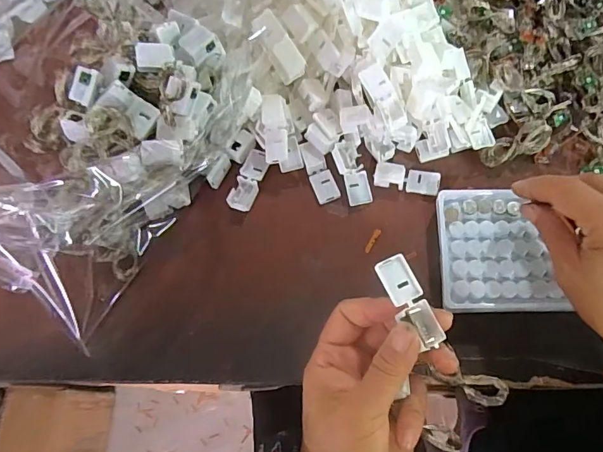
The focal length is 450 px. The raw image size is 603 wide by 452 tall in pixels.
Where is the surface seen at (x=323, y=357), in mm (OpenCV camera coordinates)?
(15, 79, 269)

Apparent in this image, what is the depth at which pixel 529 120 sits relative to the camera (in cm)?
36.6

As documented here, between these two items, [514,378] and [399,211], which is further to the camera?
[399,211]

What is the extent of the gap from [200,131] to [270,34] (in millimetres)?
99

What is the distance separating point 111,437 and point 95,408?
81mm

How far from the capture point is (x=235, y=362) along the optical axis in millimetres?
344

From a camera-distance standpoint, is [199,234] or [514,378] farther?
[199,234]

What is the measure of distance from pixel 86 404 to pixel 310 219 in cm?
81.4

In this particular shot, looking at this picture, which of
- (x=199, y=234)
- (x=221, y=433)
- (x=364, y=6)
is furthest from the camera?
(x=221, y=433)

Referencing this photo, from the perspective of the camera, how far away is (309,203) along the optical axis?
38.2cm

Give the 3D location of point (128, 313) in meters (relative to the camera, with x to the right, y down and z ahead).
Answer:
(-0.131, 0.068, 0.370)

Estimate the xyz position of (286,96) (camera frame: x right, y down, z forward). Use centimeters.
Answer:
(-1.0, -11.4, 40.4)

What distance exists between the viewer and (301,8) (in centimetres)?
36.5

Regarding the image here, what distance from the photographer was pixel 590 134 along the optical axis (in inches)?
13.89

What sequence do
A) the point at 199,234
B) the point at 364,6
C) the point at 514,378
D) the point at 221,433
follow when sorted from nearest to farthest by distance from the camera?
the point at 514,378
the point at 364,6
the point at 199,234
the point at 221,433

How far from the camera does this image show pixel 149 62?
0.357 metres

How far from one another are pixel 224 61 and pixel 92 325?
0.235 m

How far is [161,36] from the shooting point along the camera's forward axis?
0.364 m

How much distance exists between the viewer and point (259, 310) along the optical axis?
359mm

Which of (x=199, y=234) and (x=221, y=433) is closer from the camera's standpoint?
(x=199, y=234)

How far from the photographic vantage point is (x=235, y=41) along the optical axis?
392 millimetres

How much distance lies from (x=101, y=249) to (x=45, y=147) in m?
0.084

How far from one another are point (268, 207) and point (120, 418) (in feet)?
2.820
